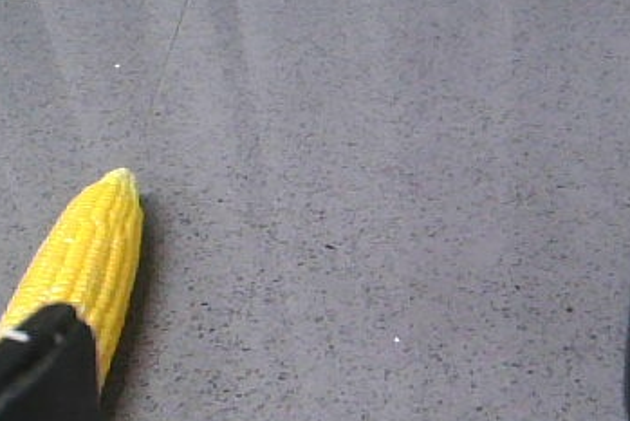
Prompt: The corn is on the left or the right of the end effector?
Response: left

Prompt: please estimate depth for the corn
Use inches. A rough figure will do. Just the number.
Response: 16

